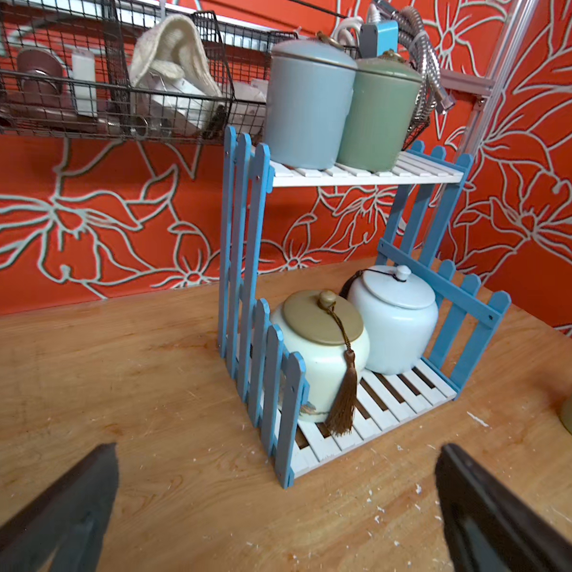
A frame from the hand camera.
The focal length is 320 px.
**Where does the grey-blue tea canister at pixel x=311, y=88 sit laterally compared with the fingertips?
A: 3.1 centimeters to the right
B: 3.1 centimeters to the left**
A

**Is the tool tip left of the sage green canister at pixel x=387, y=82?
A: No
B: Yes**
B

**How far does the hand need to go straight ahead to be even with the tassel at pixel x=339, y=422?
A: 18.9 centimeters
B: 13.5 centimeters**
A

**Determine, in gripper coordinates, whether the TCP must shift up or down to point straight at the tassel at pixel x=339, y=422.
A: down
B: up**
A

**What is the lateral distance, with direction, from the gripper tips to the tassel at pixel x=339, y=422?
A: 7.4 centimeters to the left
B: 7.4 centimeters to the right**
B

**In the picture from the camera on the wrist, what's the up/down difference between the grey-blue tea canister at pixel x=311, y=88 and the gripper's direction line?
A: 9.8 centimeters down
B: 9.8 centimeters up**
B

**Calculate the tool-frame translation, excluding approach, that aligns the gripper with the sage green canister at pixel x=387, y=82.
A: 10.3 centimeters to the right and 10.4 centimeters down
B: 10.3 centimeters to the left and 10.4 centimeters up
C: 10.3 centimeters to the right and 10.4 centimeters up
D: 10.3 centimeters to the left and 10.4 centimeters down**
C

